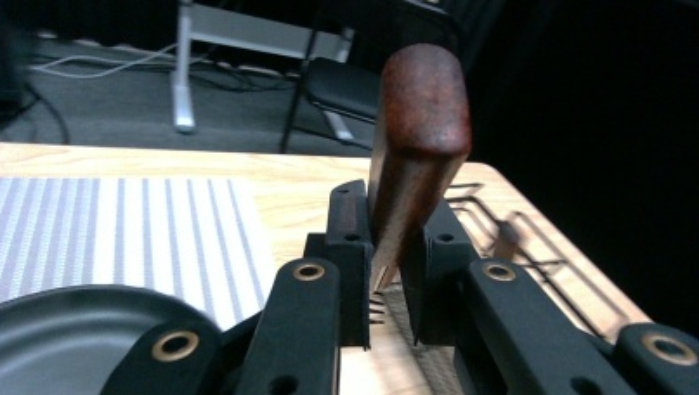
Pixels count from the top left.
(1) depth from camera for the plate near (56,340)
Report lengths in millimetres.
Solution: 256
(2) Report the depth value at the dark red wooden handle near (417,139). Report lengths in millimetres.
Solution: 56
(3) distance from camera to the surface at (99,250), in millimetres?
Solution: 327
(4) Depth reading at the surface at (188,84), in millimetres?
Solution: 1798
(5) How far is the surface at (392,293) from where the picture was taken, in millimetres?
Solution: 384
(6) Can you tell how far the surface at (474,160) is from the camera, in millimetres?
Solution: 1641
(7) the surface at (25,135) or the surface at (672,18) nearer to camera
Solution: surface at (672,18)
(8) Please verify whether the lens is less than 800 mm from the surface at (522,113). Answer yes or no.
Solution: no
